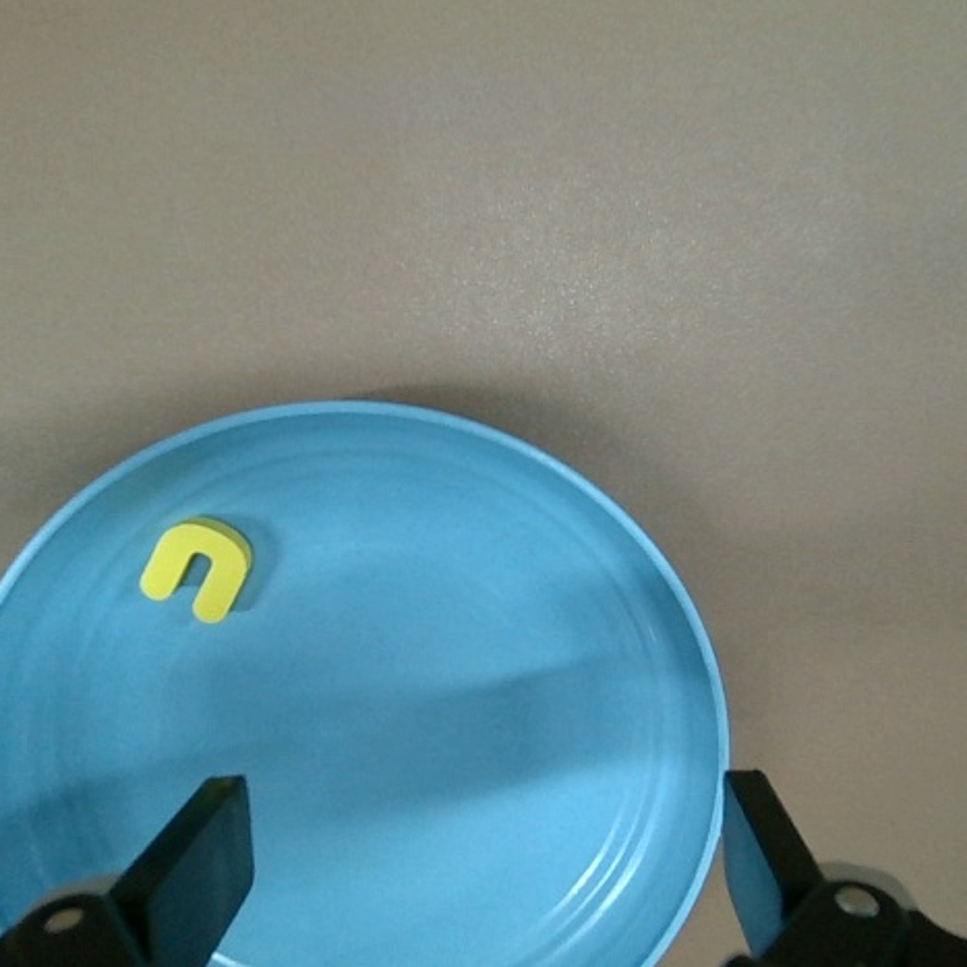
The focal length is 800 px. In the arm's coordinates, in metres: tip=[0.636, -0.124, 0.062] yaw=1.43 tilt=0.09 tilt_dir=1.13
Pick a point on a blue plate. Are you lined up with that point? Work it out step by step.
Blue plate: at (456, 680)
Where the gripper would land: (481, 672)
Gap right in the image ≈ -0.007 m
Gap up in the image ≈ -0.002 m
Image right, in the arm's axes = (cos(yaw), sin(yaw)) = (cos(1.43), sin(1.43)) = (0.140, 0.990)
Image up, in the arm's axes = (-sin(yaw), cos(yaw)) = (-0.990, 0.140)
Move = gap right × image right + gap up × image up = -0.007 × (0.140, 0.990) + (-0.002) × (-0.990, 0.140) = (0.001, -0.007) m
Target = tip + move = (0.636, -0.124) + (0.001, -0.007) = (0.637, -0.131) m
Distance to move = √(0.001² + (-0.007)²) = 0.007 m
Lined up (within 0.02 m)? 0.007 < 0.02, so yes
